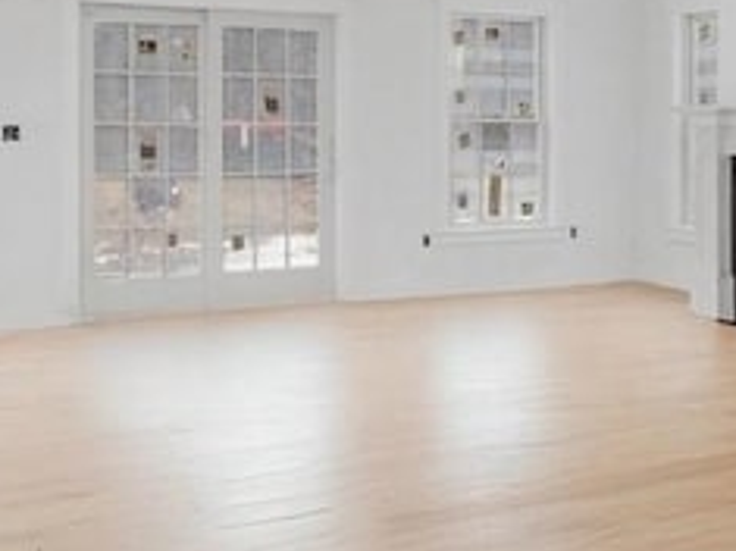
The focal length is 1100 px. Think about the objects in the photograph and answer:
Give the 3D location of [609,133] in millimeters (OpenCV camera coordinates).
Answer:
(1894, -1121, 8451)

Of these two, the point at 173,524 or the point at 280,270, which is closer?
the point at 173,524

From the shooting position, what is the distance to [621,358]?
5777 millimetres

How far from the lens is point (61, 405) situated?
4939 mm

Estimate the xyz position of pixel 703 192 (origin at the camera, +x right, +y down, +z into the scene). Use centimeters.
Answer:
(218, -54, 700)

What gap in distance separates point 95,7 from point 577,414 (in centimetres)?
417

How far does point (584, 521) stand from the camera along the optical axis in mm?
3380

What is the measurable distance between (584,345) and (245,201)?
2.61 metres

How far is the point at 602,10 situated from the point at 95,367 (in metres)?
4.84

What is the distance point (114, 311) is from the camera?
7191 mm

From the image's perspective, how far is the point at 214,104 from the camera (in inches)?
287

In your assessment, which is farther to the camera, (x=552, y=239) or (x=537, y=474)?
(x=552, y=239)

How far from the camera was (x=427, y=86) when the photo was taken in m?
7.81

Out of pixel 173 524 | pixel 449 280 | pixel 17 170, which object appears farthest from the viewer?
pixel 449 280

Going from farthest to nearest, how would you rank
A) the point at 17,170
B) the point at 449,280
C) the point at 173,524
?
the point at 449,280
the point at 17,170
the point at 173,524

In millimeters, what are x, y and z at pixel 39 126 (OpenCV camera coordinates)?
(-2018, -927, 6799)

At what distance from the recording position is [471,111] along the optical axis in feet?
26.4

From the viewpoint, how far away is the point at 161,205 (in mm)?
7269

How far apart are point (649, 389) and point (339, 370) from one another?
151 centimetres

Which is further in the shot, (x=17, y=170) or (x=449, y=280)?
(x=449, y=280)

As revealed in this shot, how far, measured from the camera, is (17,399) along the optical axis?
5.07m

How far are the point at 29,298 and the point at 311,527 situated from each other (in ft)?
13.3

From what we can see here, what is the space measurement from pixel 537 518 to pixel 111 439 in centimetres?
179
